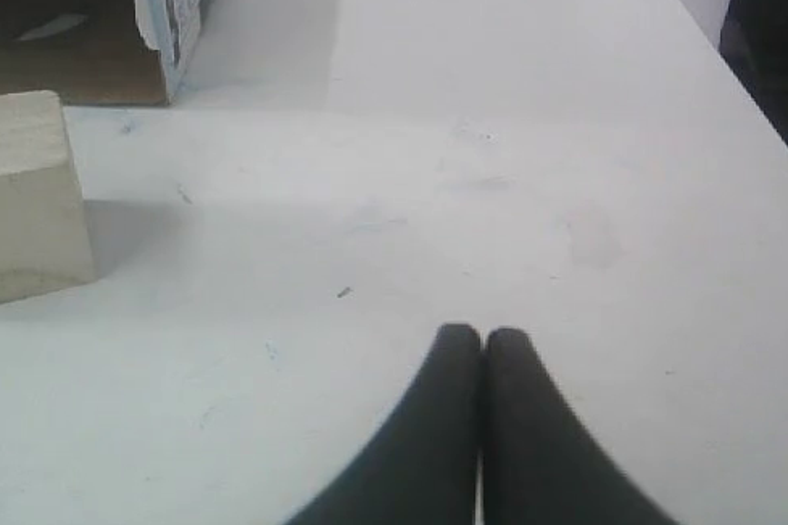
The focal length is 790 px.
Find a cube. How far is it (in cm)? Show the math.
Pixel: (28, 229)
Edges: (9, 95), (33, 294)
Apparent size = sqrt((33 - 9)^2 + (294 - 95)^2) = 200 px
Physical size ≈ 8.4 cm
Distance from the camera = focal length * physical size / apparent size = 790 * 8.4 / 200 = 33.2 cm
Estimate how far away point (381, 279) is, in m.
0.358
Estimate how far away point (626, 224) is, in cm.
40.7
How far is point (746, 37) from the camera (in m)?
2.059
